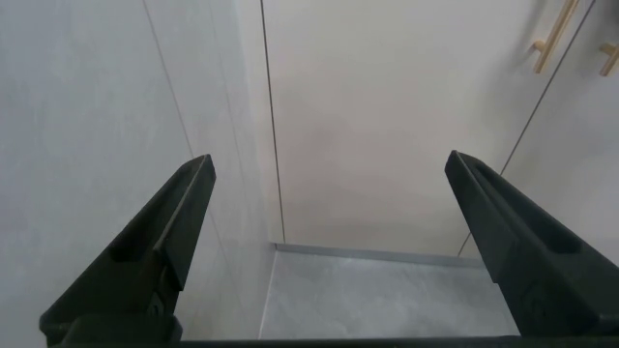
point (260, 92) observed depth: 595 millimetres.
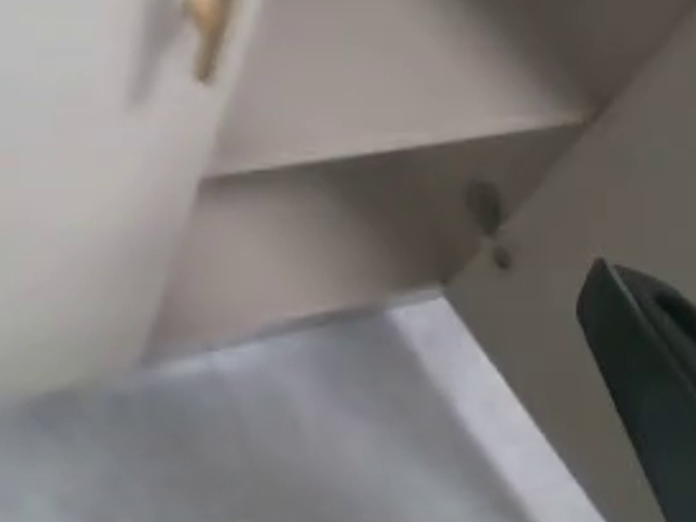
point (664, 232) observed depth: 778 millimetres.
